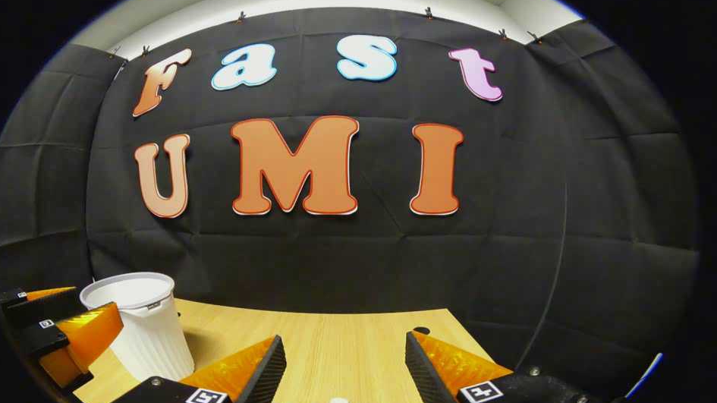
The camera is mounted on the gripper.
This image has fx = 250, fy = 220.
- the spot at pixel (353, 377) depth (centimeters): 38
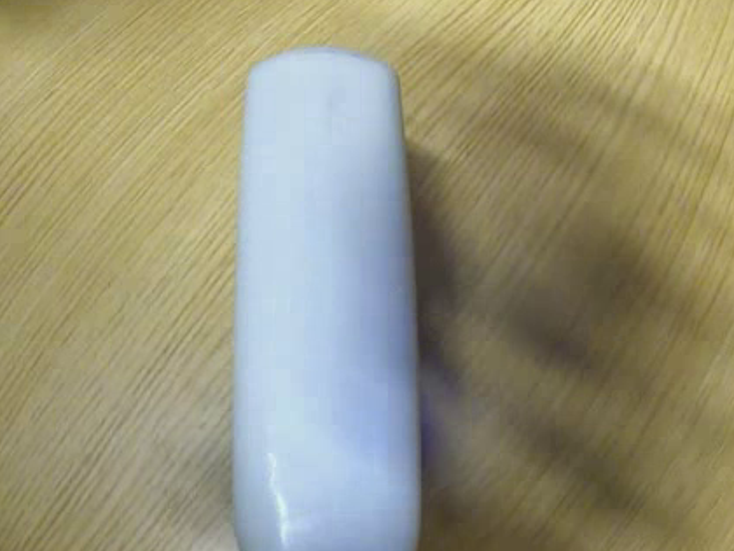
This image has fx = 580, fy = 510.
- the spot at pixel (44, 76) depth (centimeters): 19
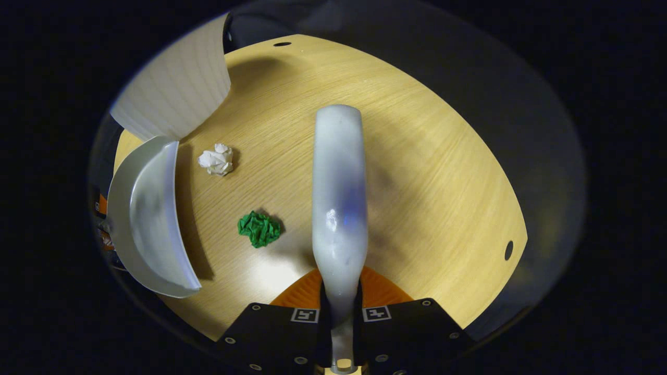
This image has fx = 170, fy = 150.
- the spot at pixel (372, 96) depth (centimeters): 20
